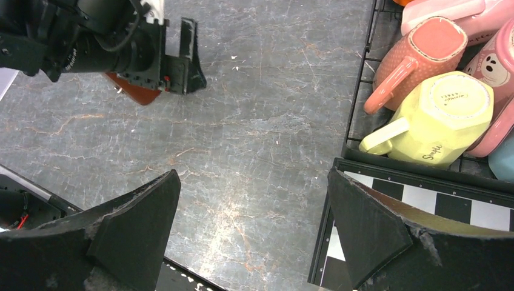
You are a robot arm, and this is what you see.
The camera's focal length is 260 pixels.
fingertip advance needed to reach the orange mug located at (423, 57): 15.6 cm
the yellow cup located at (439, 121) depth estimate: 23.6 cm
approach-axis distance from the gripper tips to the pink cup located at (490, 66): 13.9 cm
